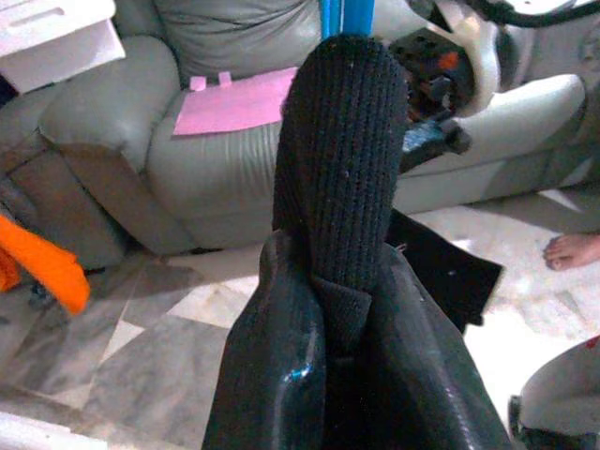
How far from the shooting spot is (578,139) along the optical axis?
1.002 metres

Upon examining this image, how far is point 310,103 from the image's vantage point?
0.065 m

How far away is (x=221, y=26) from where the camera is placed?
115.4 centimetres

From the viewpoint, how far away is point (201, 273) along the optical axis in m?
1.124

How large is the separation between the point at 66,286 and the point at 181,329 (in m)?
0.297

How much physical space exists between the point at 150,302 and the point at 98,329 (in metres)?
0.150

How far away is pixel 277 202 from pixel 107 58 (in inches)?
45.48

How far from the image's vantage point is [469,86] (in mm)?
205

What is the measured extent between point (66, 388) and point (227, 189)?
25.13 inches

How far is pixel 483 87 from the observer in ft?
0.667

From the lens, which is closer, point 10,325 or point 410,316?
point 410,316

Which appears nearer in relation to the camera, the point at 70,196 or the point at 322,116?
the point at 322,116

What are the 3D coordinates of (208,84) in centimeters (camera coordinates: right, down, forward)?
(-30.6, -44.9, 119.3)

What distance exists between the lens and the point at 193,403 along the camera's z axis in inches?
34.52

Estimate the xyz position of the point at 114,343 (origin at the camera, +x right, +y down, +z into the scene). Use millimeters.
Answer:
(-506, 312, 998)

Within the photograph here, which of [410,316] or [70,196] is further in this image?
[70,196]

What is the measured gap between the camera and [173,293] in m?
1.083
